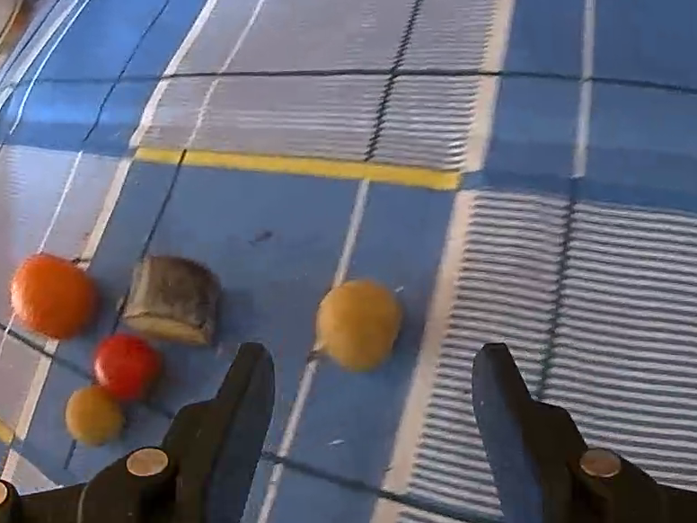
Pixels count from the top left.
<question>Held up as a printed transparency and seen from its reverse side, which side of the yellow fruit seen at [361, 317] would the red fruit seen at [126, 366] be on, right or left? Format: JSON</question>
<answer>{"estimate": "right"}</answer>
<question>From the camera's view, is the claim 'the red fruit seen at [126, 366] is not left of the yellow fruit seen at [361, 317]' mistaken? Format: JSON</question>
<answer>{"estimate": "yes"}</answer>
